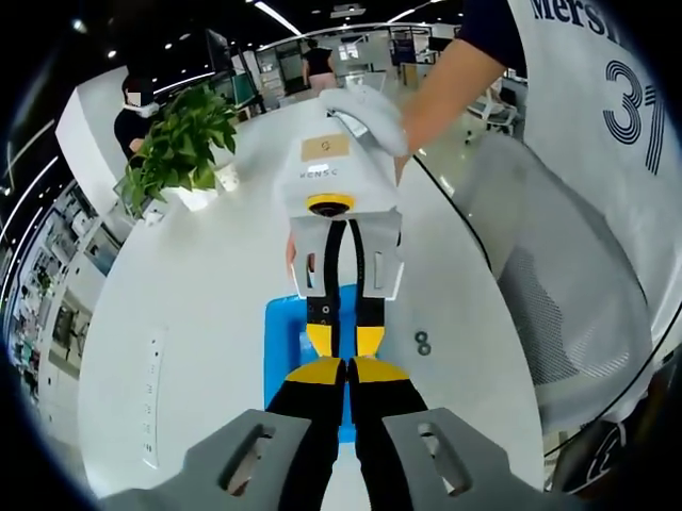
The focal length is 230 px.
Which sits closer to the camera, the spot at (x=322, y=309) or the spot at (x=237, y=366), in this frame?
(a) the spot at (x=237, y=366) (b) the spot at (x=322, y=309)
b
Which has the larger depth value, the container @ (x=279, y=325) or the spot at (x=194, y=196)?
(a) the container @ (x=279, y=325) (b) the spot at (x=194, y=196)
b
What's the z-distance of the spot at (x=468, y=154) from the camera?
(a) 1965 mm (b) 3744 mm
a
